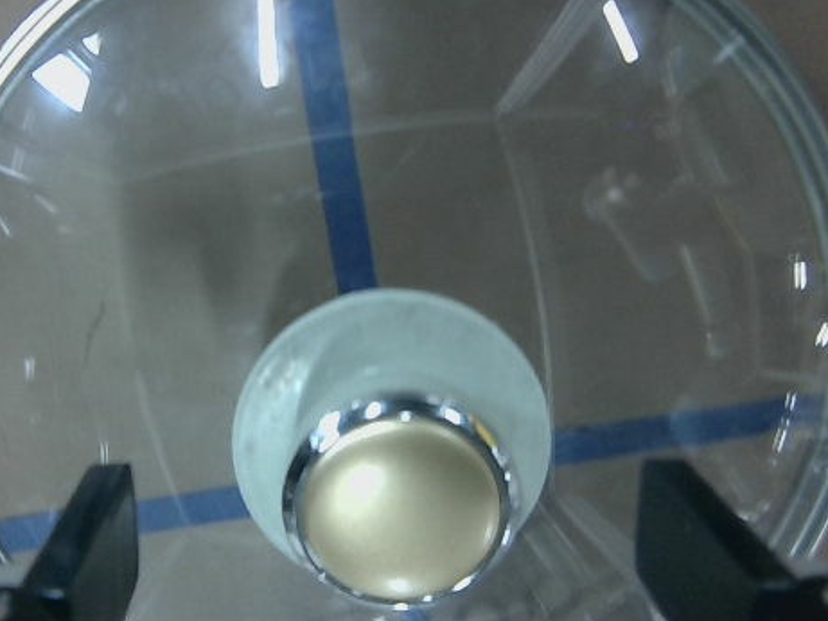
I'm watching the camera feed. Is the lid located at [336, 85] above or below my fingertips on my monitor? above
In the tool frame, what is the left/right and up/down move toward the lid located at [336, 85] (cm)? left by 1.0 cm; up by 7.5 cm
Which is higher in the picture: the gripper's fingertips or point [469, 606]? the gripper's fingertips
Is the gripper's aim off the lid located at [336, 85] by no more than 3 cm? no
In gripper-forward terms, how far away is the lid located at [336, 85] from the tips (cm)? 6.2 cm
